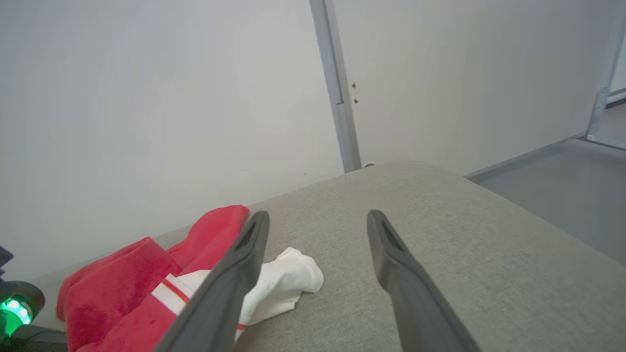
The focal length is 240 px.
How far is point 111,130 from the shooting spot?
46.5 centimetres

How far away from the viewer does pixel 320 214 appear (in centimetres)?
34.4

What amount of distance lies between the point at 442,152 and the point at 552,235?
0.57m

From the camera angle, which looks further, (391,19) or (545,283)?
(391,19)

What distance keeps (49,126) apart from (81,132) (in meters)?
0.05

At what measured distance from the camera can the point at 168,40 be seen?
442mm

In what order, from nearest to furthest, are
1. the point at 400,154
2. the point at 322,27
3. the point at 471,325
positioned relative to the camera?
the point at 471,325
the point at 322,27
the point at 400,154

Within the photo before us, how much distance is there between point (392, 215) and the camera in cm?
30.6

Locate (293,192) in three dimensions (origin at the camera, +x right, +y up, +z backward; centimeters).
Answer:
(-3.3, -3.1, -43.0)

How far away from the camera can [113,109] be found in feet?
1.49

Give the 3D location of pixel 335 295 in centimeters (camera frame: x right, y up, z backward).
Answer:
(2.2, -11.4, -22.8)

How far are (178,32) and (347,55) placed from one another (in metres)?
0.36

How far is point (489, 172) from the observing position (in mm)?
884

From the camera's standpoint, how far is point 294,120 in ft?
1.82

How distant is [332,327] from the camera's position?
20.6 centimetres

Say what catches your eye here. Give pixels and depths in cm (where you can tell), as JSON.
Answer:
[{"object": "garment", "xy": [122, 278]}, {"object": "pale wall", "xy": [146, 97], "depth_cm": 46.3}]

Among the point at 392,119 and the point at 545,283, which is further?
the point at 392,119

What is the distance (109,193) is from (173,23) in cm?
37.2
